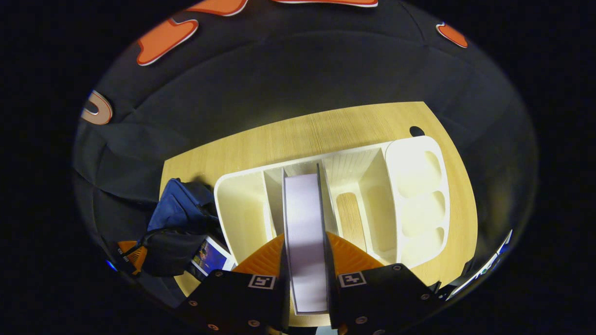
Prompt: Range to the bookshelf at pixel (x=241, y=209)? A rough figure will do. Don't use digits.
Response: Eleven inches

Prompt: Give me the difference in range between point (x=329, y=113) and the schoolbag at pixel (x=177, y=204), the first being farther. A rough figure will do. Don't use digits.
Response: Six inches

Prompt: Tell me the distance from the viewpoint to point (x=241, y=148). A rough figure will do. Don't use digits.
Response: Eighteen inches

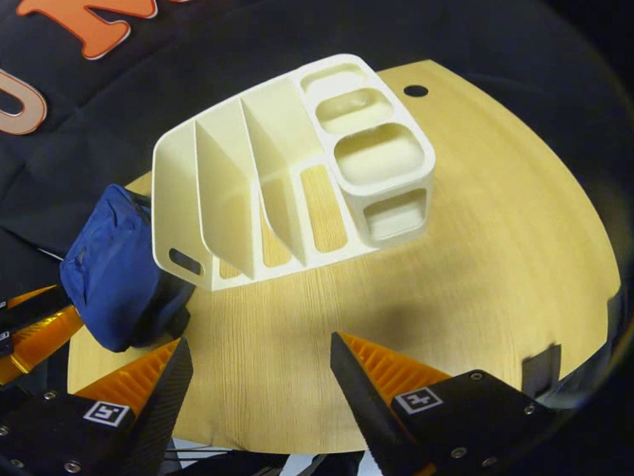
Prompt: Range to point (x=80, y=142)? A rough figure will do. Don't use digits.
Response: Seventeen inches

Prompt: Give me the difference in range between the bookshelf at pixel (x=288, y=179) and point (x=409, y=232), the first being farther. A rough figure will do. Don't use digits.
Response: Four inches

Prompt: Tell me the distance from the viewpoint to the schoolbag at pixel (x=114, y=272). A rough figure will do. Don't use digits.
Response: Fourteen inches

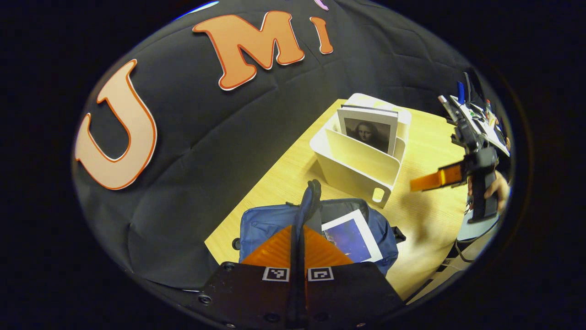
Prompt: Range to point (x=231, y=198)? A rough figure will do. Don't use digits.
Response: Twenty inches

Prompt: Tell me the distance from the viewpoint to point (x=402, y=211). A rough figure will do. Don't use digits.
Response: Thirteen inches

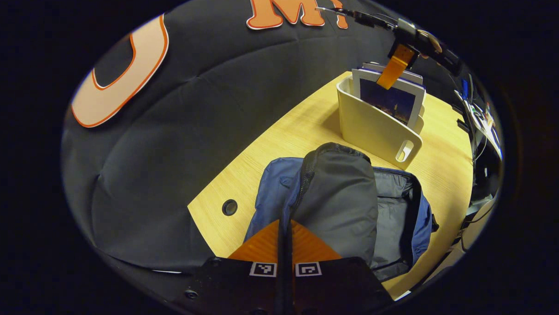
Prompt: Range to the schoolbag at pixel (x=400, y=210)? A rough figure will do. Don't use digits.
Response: Nine inches

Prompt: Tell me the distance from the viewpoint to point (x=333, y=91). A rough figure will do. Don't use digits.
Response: Twenty-two inches

